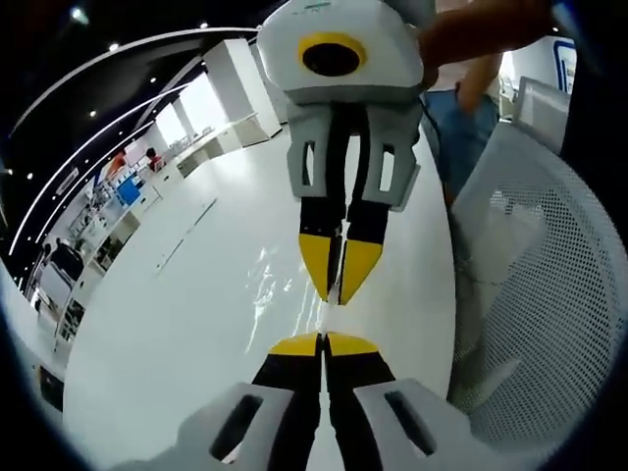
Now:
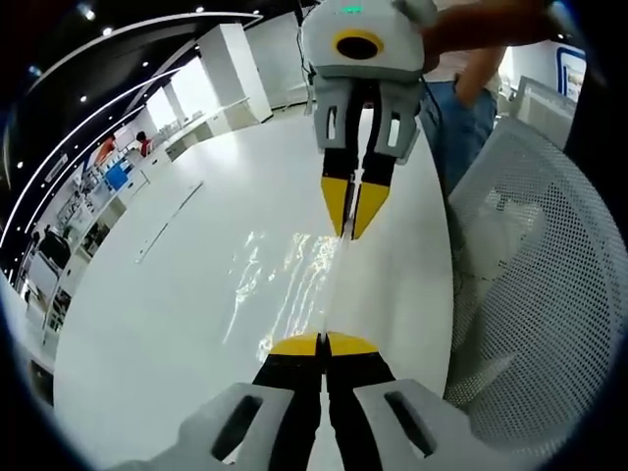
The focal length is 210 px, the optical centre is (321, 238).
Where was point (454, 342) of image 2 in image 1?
[461, 347]
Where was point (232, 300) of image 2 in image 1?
[250, 312]
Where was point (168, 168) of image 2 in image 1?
[180, 184]
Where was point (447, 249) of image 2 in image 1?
[452, 257]
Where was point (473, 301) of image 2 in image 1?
[477, 306]
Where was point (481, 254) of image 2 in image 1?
[484, 260]
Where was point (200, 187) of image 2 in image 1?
[214, 204]
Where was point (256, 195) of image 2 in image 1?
[269, 211]
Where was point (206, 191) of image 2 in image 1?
[220, 208]
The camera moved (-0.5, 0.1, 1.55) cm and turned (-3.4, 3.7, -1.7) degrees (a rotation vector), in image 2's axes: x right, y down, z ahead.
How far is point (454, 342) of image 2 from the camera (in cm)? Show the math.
In image 1: (461, 347)
Lens distortion: too large to triangulate
Depth by eye ≈ 16.2 cm
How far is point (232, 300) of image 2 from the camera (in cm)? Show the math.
In image 1: (250, 312)
Lens distortion: too large to triangulate
Depth by eye ≈ 24.1 cm
